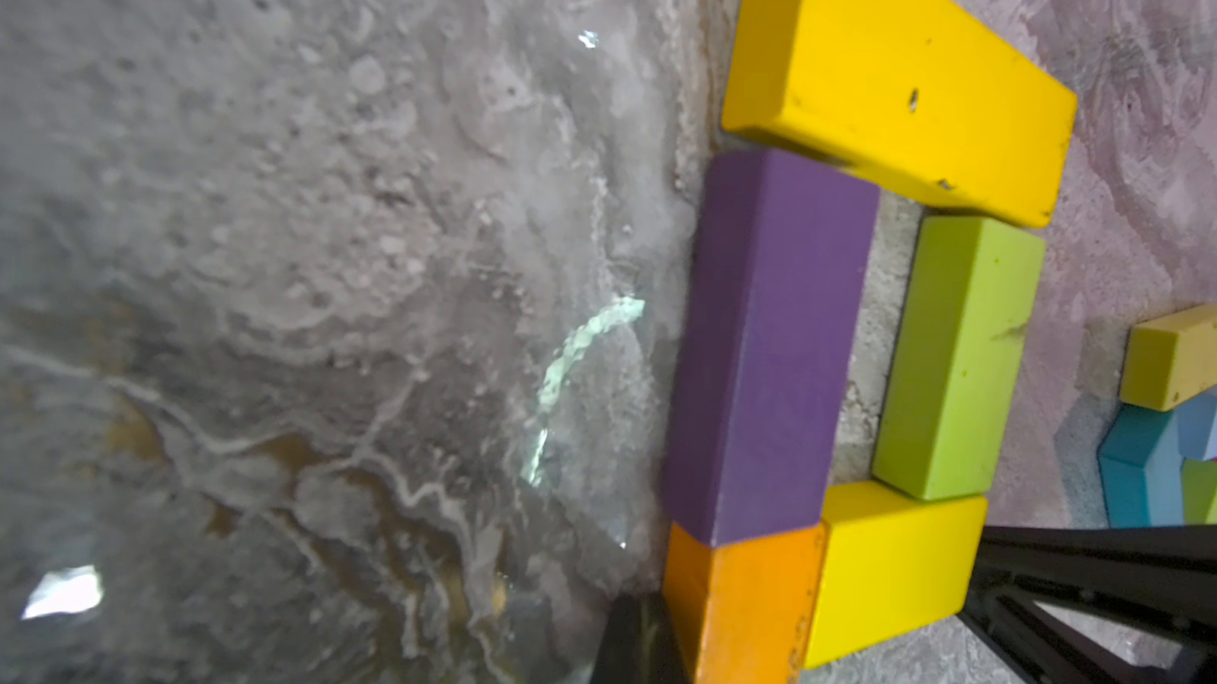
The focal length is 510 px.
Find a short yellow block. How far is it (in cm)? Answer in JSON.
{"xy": [1187, 346], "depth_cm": 19.3}
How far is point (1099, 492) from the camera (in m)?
0.212
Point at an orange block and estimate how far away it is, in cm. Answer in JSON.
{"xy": [740, 590], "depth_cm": 9.1}
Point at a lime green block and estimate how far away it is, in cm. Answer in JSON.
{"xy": [978, 260], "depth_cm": 11.0}
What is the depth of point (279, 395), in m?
0.064
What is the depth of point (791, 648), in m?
0.102
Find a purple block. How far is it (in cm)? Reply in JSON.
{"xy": [786, 228], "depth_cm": 8.1}
